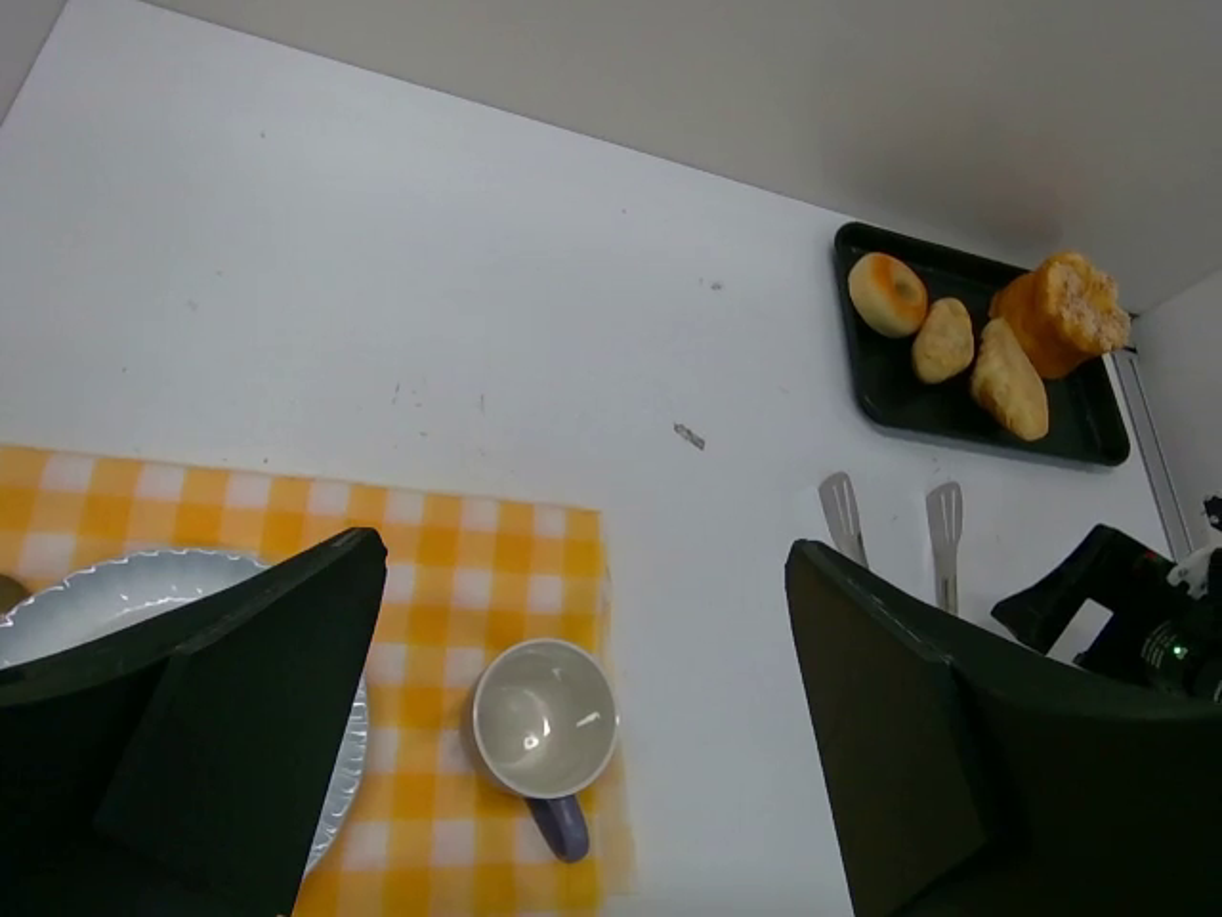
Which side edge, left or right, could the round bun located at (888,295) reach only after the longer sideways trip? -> left
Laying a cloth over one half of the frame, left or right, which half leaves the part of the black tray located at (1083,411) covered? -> right
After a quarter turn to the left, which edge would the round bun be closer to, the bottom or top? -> top
